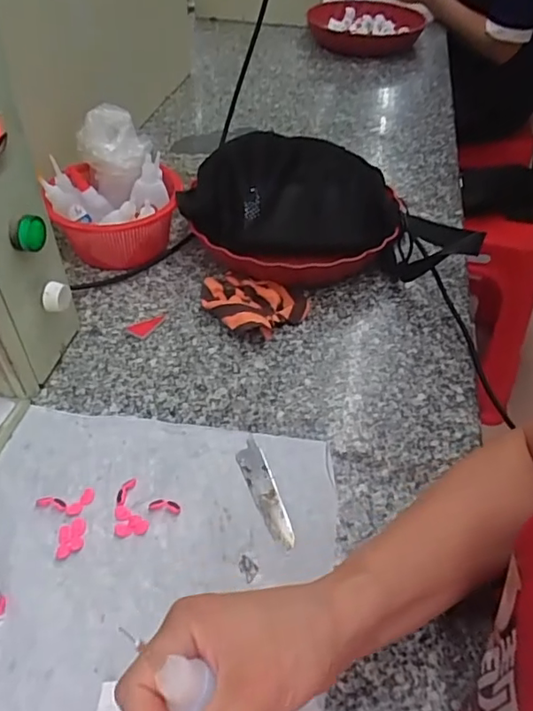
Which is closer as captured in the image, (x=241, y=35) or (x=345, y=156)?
(x=345, y=156)

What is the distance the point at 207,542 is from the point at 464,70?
51.23 inches

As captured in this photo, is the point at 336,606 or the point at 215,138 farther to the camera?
the point at 215,138

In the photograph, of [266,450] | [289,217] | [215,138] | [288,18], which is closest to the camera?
[266,450]

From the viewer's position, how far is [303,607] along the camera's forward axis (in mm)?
266

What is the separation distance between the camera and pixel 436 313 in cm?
60.0

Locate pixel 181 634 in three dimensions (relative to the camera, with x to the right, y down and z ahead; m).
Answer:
(-0.039, 0.126, 0.255)

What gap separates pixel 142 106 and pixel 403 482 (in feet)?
4.023

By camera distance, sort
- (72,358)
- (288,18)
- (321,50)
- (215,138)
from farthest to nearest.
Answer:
(288,18), (321,50), (215,138), (72,358)

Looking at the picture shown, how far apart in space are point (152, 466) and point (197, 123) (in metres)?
0.655

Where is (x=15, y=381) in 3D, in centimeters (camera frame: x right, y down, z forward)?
(-21.1, 2.1, 47.2)

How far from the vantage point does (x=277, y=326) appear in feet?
1.896

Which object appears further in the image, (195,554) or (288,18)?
(288,18)

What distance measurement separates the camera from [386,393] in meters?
0.521

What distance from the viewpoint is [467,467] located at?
38.2 centimetres

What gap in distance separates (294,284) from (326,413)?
16.5 centimetres

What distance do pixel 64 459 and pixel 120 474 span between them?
50 mm

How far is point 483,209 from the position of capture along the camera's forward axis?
1180 mm

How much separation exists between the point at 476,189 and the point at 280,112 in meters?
0.484

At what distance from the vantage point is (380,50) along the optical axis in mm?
1141

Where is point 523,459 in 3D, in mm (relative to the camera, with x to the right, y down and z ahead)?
(167, 68, 367)

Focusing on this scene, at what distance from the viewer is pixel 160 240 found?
643mm

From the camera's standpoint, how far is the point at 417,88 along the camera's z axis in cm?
105.1
